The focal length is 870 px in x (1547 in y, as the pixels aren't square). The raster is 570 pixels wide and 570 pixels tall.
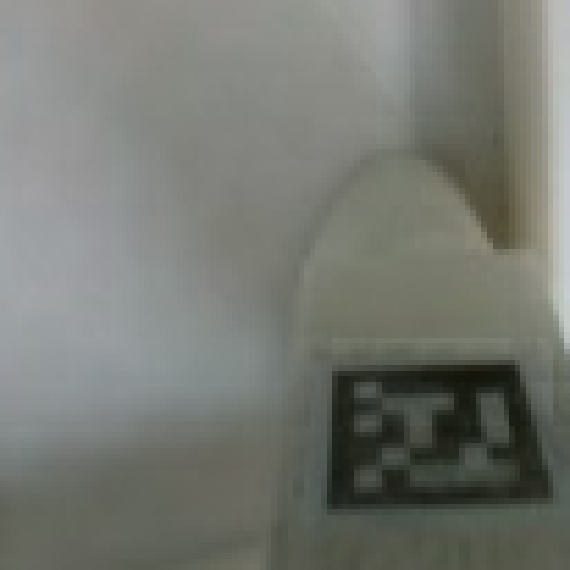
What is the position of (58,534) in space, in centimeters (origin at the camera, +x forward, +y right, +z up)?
(15.3, -3.8, -2.4)

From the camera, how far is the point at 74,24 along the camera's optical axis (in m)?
0.139

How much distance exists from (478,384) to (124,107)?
0.240ft

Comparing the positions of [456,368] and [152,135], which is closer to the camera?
[456,368]

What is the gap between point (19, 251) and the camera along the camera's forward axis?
0.145 meters

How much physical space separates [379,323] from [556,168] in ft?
0.117

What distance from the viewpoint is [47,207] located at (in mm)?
144

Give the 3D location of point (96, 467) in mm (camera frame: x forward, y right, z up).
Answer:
(151, -31, -17)

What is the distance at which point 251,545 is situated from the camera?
6.01 inches

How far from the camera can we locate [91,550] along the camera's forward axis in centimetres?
15.4

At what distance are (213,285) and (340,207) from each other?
0.022 meters

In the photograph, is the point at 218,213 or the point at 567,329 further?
the point at 218,213

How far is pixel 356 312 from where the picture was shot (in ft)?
0.321

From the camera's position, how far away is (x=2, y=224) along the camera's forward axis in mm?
144

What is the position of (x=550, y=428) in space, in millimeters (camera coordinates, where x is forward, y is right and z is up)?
(81, 25, -8)

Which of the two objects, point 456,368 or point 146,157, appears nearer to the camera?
point 456,368

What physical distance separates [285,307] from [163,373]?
21 mm

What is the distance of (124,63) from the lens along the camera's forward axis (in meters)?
0.140

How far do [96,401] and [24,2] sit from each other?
3.8 centimetres

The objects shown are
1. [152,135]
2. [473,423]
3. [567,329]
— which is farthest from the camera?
[152,135]

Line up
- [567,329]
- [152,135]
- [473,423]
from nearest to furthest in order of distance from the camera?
[473,423] → [567,329] → [152,135]

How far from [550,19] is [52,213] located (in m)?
0.079

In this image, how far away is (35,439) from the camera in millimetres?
151
